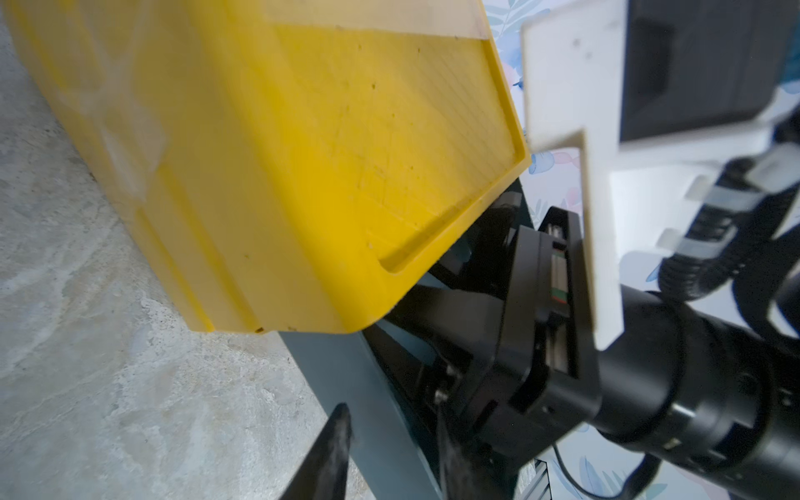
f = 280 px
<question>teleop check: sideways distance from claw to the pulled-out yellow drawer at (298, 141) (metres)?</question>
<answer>0.019 left</answer>
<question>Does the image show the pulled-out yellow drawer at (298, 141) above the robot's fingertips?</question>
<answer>yes</answer>
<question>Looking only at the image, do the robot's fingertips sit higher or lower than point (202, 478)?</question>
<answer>higher</answer>
